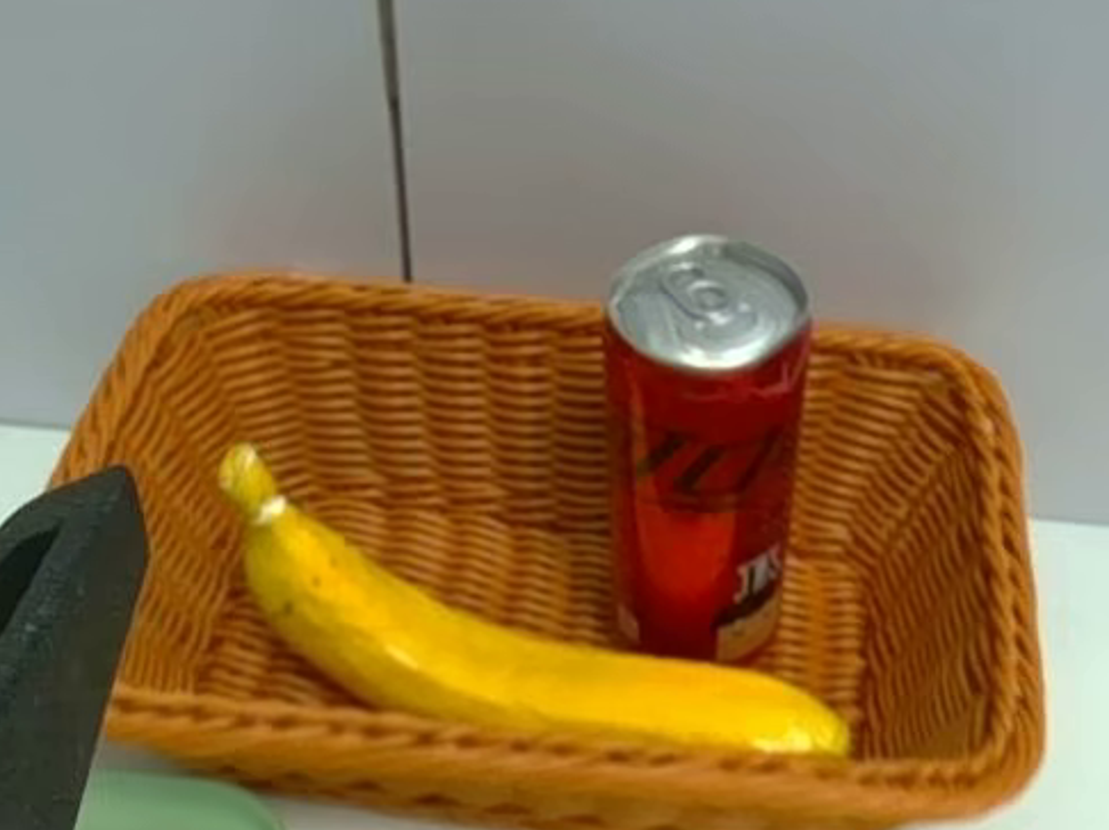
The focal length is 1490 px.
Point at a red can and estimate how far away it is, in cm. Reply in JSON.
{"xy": [708, 452], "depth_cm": 41.4}
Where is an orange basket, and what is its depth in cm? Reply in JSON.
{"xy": [473, 409], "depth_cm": 53.5}
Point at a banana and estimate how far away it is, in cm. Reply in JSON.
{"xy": [496, 660], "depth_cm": 45.9}
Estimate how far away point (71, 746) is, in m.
0.102
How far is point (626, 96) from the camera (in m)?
0.460
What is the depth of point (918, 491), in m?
0.512
